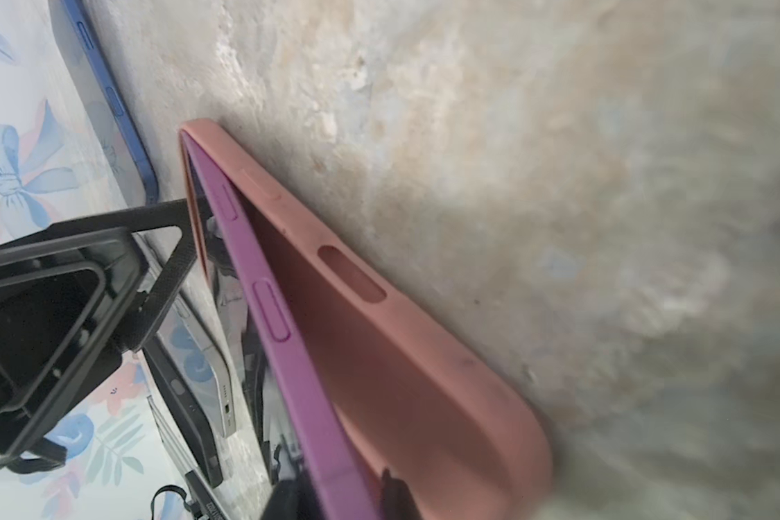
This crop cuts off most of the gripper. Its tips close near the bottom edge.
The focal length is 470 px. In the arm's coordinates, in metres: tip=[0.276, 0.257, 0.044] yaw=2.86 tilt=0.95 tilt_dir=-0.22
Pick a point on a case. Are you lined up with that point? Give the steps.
Case: at (402, 371)
Going straight down, the gripper lands at: (444, 425)
Offset right in the image ≈ -0.003 m
Offset up in the image ≈ 0.023 m
Image right, in the arm's axes = (cos(yaw), sin(yaw)) = (cos(2.86), sin(2.86)) = (-0.961, 0.278)
Image up, in the arm's axes = (-sin(yaw), cos(yaw)) = (-0.278, -0.961)
Move = offset right * image right + offset up * image up = -0.003 * (-0.961, 0.278) + 0.023 * (-0.278, -0.961) = (-0.004, -0.023) m
Goal = tip + move = (0.276, 0.257) + (-0.004, -0.023) = (0.272, 0.234) m
Distance to move = sqrt((-0.004)^2 + (-0.023)^2) = 0.023 m
Lined up (within 0.02 m)? 0.023 >= 0.02, so no
